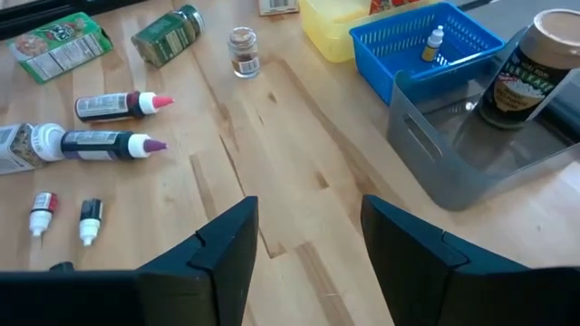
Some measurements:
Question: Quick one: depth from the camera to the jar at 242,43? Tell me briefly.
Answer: It's 385 millimetres away.

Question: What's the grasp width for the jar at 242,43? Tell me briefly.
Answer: roughly 35 millimetres

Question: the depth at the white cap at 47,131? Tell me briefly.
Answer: Roughly 337 millimetres.

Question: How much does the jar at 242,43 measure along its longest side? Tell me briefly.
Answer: It's 65 millimetres long.

